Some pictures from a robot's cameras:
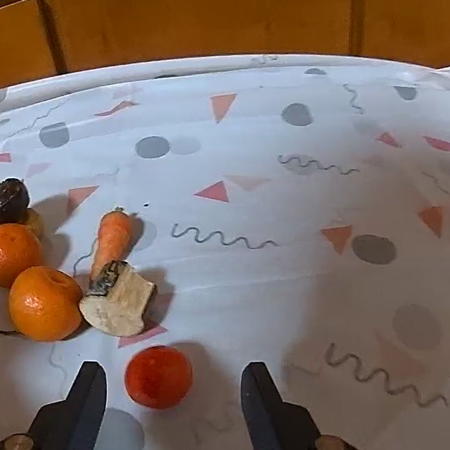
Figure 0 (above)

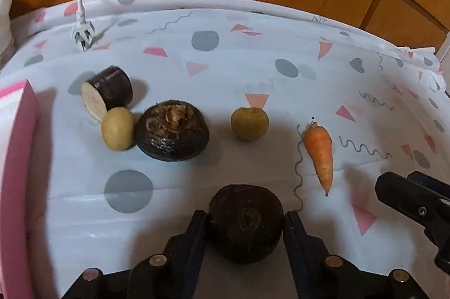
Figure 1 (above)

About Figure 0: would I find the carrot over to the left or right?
left

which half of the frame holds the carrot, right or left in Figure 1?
right

